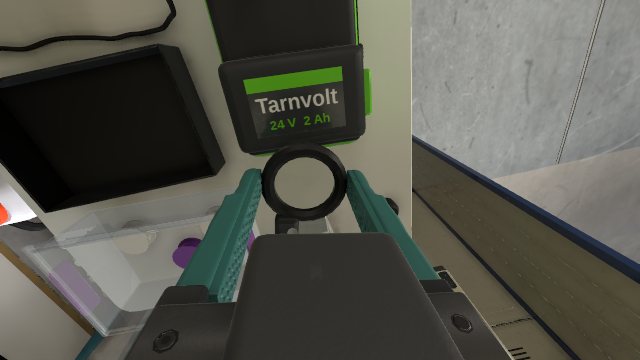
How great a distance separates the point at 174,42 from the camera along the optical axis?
0.290 m

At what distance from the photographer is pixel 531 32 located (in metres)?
1.208

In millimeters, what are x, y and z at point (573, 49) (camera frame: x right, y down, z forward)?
(1376, -708, 1266)

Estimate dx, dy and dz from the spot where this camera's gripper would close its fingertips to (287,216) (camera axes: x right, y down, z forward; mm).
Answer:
(-13, 27, 2)

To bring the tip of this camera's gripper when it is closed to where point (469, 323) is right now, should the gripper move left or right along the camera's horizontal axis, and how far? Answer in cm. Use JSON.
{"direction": "right", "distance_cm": 4.7}

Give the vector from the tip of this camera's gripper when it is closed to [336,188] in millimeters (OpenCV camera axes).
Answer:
(23, 6, -3)

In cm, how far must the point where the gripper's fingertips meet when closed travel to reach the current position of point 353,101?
7.0

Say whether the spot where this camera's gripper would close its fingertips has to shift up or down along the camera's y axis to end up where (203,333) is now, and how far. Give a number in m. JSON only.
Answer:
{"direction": "down", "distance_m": 0.034}

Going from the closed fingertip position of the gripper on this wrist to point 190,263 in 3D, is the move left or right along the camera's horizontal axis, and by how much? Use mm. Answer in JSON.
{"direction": "left", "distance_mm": 34}

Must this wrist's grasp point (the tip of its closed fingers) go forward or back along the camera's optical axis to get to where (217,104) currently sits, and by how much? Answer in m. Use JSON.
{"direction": "forward", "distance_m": 0.157}

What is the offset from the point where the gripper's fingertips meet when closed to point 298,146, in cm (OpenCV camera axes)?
(-0.3, -2.1, -1.8)

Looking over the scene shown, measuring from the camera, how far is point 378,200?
12.8 cm

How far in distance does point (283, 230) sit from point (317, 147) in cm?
6.7

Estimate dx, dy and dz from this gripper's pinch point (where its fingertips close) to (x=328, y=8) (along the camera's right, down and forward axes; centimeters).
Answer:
(1.8, -14.0, 2.2)

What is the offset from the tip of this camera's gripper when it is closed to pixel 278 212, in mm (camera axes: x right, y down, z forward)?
(-19, 24, 0)

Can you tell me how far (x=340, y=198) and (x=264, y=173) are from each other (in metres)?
0.056

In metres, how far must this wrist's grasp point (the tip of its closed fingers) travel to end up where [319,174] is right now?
0.219

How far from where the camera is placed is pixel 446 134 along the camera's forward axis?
1.409 metres

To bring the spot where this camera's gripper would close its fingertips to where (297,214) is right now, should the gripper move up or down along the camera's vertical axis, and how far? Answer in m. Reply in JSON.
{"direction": "down", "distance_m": 0.026}

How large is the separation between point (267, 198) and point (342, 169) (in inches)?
2.20
